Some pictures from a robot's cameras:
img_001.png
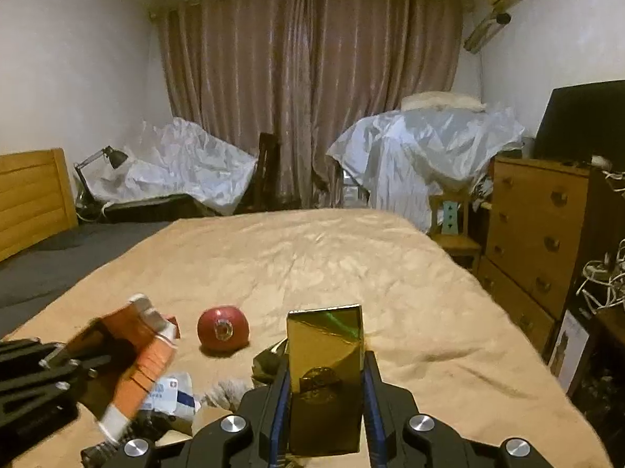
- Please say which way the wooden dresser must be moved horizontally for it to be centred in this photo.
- Left.
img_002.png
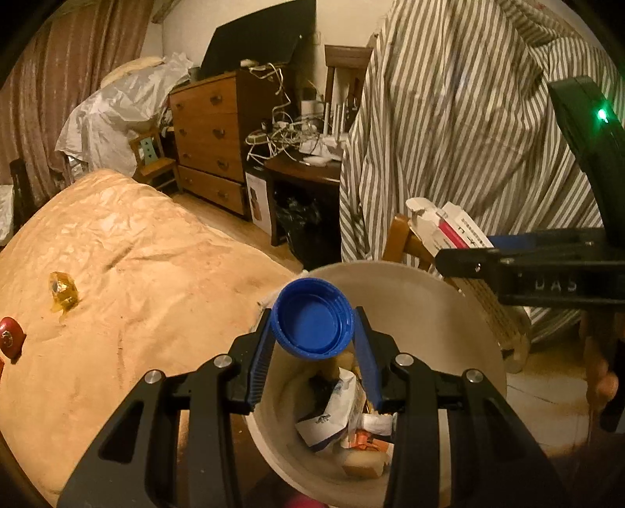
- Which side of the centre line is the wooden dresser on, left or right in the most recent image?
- Left.
